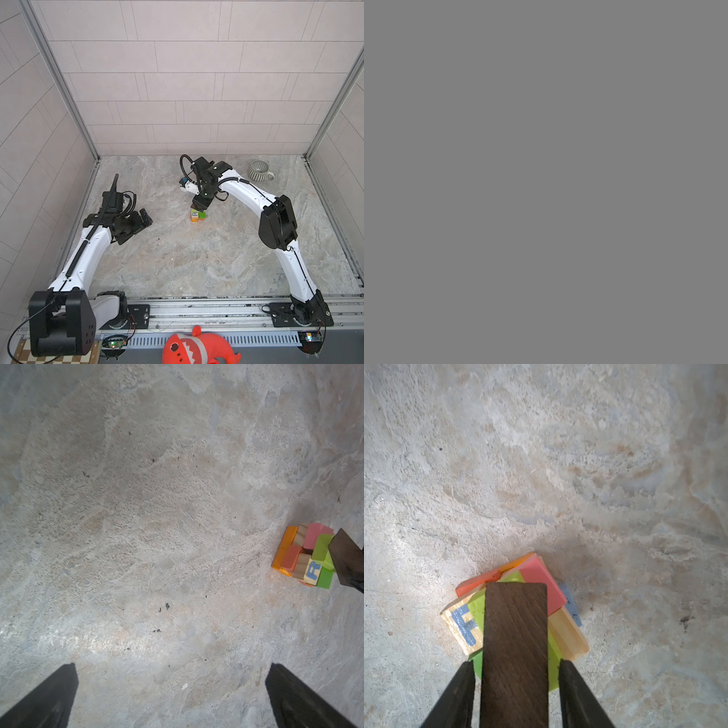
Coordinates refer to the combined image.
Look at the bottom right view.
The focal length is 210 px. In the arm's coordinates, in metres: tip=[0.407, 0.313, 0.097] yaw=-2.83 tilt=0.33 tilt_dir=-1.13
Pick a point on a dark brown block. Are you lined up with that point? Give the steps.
Dark brown block: pixel (515, 621)
Where the gripper would land: (512, 675)
Gap right in the picture: about 0.001 m
Gap up in the picture: about 0.020 m
Picture right, in the arm's axes = (cos(yaw), sin(yaw)) = (cos(-2.83), sin(-2.83)) = (-0.952, -0.307)
Picture up, in the arm's axes = (-sin(yaw), cos(yaw)) = (0.307, -0.952)
Move = gap right * picture right + gap up * picture up = 0.001 * (-0.952, -0.307) + 0.020 * (0.307, -0.952) = (0.005, -0.019) m
Target = tip + move = (0.407, 0.313) + (0.005, -0.019) = (0.412, 0.294) m
Length of the move = sqrt(0.005^2 + (-0.019)^2) = 0.01965 m
Lined up (within 0.02 m)? 0.01965 < 0.02, so yes
